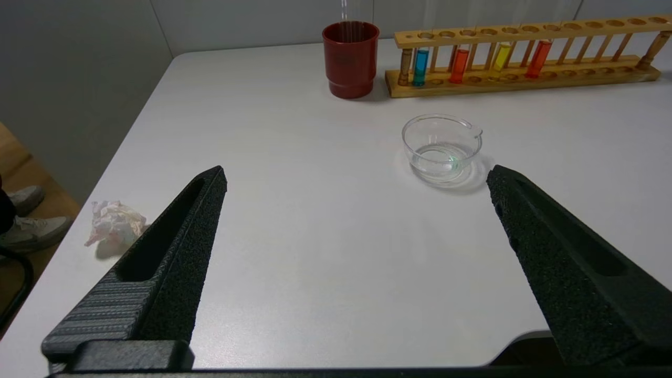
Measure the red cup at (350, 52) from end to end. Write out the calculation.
True span: about 11.4 cm
Edges: (350, 21), (350, 98)
Span in the image = 98 - 21 = 77 px
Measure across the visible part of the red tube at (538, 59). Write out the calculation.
True span: about 5.7 cm
Edges: (531, 77), (546, 40)
Span in the image = sqrt((546 - 531)^2 + (77 - 40)^2) = 40 px
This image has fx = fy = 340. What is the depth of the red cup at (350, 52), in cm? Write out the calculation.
Distance from the camera = focal length * true span / span in the image = 340 * 11.4 / 77 = 50.3 cm
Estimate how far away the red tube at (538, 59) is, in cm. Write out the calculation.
Distance from the camera = focal length * true span / span in the image = 340 * 5.7 / 40 = 48.5 cm
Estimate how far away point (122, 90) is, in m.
0.739
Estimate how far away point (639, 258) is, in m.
0.305
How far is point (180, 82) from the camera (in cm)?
57.6
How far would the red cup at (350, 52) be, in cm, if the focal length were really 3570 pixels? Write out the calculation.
Distance from the camera = focal length * true span / span in the image = 3570 * 11.4 / 77 = 528.5 cm
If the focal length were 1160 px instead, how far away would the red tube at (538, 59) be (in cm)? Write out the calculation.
Distance from the camera = focal length * true span / span in the image = 1160 * 5.7 / 40 = 165.3 cm
